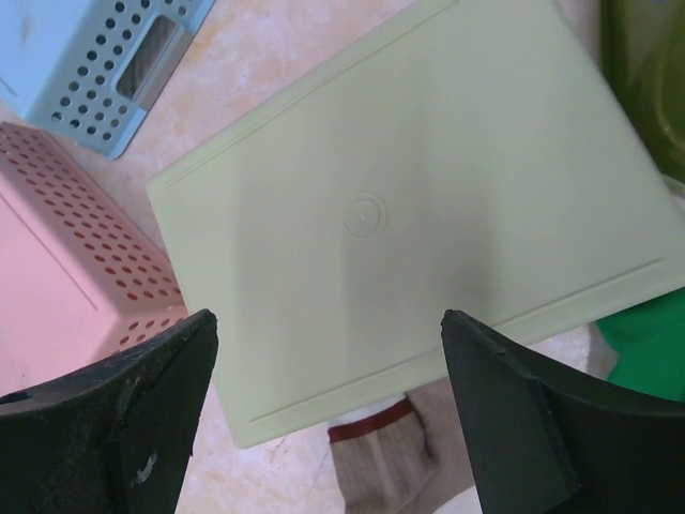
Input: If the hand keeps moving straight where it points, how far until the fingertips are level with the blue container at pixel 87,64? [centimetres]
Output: 24.7
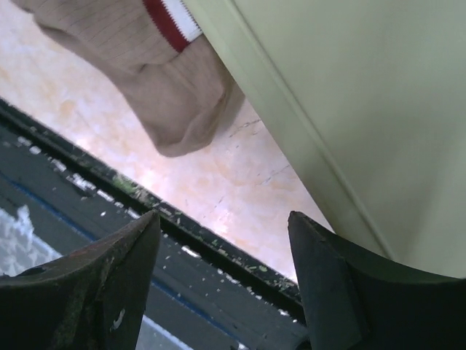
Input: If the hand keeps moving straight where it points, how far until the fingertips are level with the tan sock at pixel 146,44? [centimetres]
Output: 10.3
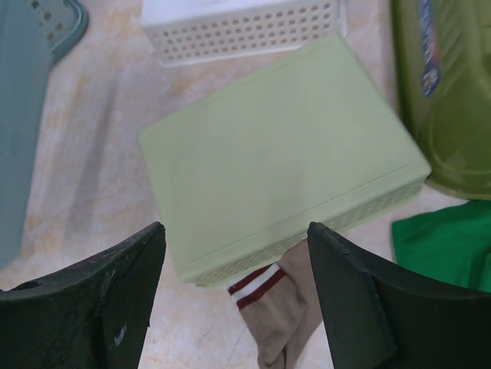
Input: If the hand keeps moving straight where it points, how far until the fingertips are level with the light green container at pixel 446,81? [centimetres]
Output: 15.9
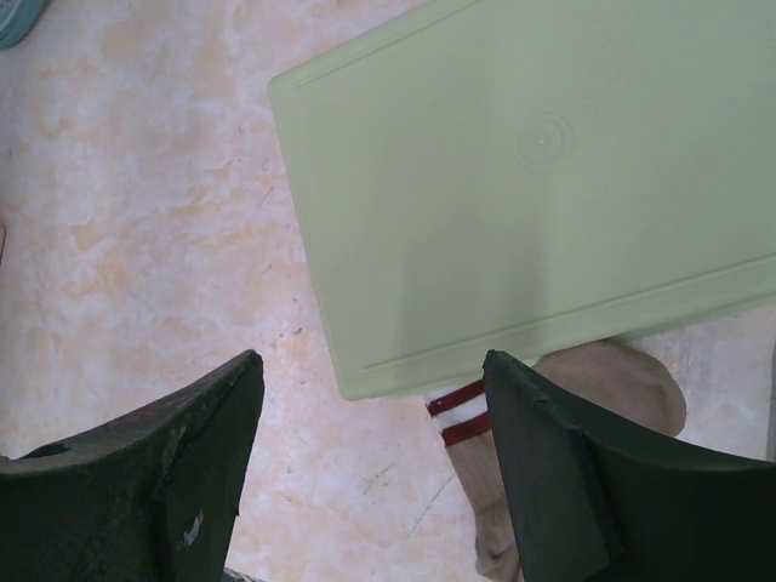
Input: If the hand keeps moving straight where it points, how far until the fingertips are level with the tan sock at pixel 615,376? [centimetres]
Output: 6.0
